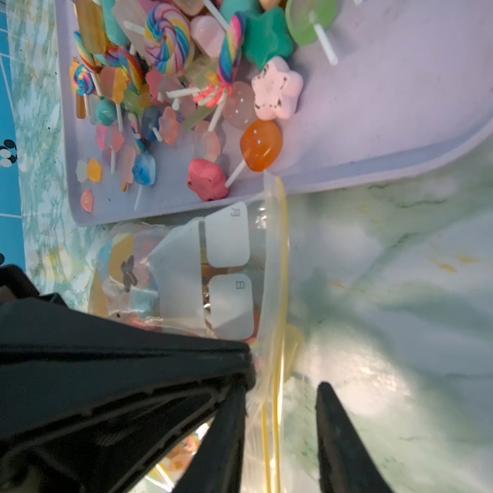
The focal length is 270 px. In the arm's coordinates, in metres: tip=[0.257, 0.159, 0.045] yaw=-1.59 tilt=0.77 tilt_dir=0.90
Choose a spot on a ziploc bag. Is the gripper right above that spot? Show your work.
Ziploc bag: at (196, 278)
Going straight down, the gripper lands at: (325, 358)
Error right in the image ≈ -0.047 m
Error up in the image ≈ 0.034 m
Image right, in the arm's axes = (cos(yaw), sin(yaw)) = (cos(-1.59), sin(-1.59)) = (-0.019, -1.000)
Image up, in the arm's axes = (-sin(yaw), cos(yaw)) = (1.000, -0.019)
Move = error right · image right + error up · image up = -0.047 · (-0.019, -1.000) + 0.034 · (1.000, -0.019) = (0.035, 0.046) m
New position = tip + move = (0.257, 0.159) + (0.035, 0.046) = (0.292, 0.205) m
Length of the move = √(0.035² + 0.046²) = 0.058 m
Lined up (within 0.02 m)? 0.058 ≥ 0.02, so no
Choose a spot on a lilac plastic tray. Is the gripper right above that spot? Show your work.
Lilac plastic tray: at (439, 67)
Going straight down, the gripper lands at: (325, 358)
Error right in the image ≈ 0.043 m
Error up in the image ≈ 0.105 m
Image right, in the arm's axes = (cos(yaw), sin(yaw)) = (cos(-1.59), sin(-1.59)) = (-0.019, -1.000)
Image up, in the arm's axes = (-sin(yaw), cos(yaw)) = (1.000, -0.019)
Move = error right · image right + error up · image up = 0.043 · (-0.019, -1.000) + 0.105 · (1.000, -0.019) = (0.104, -0.045) m
New position = tip + move = (0.257, 0.159) + (0.104, -0.045) = (0.361, 0.114) m
Length of the move = √(0.104² + (-0.045)²) = 0.113 m
Lined up (within 0.02 m)? 0.113 ≥ 0.02, so no
